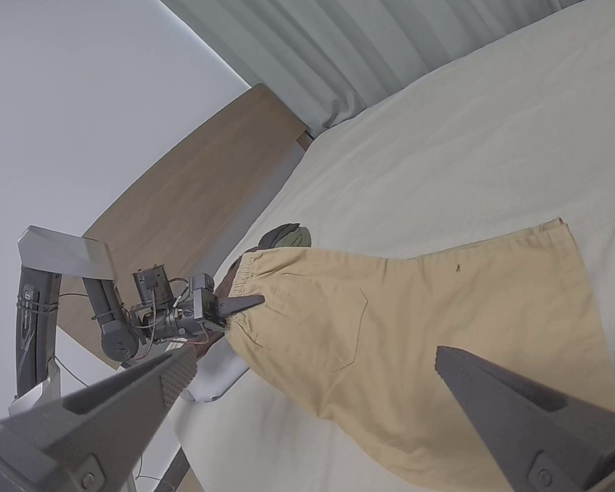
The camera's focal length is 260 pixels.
Point (221, 354) closer than point (256, 338)? Reply YES or NO.
NO
How far does point (397, 92) lie from the point of view of this shot?
1.033 metres
What is the true 3D distance from point (200, 143) to point (246, 8)?
0.729 metres
I'd like the distance from the camera to point (246, 8).
0.969 metres
How far does the camera sit from point (200, 143)?
1.092 metres
For point (147, 17) and point (316, 428), whose distance to the camera is larger?
point (147, 17)
